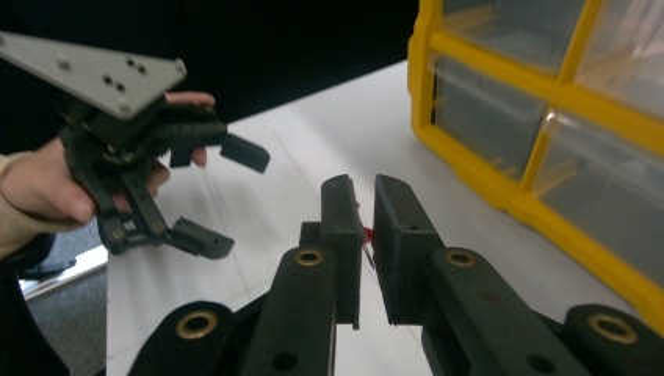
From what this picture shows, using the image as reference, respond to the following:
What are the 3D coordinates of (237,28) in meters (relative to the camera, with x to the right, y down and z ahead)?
(-0.293, -0.493, 1.054)

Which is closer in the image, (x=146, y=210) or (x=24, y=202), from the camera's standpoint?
(x=146, y=210)

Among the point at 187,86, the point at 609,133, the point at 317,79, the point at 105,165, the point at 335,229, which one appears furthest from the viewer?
the point at 317,79

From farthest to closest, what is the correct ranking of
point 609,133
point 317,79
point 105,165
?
point 317,79, point 105,165, point 609,133

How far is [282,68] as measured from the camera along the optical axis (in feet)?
3.909

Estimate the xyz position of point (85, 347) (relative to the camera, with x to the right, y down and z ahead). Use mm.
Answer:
(-763, 494, 1046)

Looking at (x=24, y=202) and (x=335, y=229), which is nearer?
(x=335, y=229)

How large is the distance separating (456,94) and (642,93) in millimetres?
142

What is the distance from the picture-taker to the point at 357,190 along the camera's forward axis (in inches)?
13.27

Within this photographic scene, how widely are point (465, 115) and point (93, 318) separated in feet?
4.273

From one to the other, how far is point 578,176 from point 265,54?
1.081 metres

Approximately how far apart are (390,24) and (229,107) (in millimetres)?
667

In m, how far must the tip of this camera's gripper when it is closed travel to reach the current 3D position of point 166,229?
0.159

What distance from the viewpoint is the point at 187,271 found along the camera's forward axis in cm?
29.2

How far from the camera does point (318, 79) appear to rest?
1.272m

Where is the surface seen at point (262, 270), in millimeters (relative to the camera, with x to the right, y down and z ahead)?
(-58, 69, 284)

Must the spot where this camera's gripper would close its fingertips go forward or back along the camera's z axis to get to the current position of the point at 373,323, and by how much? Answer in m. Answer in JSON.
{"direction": "forward", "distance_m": 0.129}

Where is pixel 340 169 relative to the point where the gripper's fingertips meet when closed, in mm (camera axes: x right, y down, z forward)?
(1, -25, 249)

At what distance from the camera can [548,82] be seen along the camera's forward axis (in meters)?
0.211

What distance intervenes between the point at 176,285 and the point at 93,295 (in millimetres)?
1158

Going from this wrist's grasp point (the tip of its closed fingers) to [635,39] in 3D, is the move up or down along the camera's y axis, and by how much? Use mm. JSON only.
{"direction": "up", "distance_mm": 80}

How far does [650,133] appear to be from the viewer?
0.173m

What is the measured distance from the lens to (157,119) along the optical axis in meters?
0.251

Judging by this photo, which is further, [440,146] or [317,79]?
[317,79]

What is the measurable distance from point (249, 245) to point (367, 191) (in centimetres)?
12.2

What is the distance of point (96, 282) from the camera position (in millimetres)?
1199

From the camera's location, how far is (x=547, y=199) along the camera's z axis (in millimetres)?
258
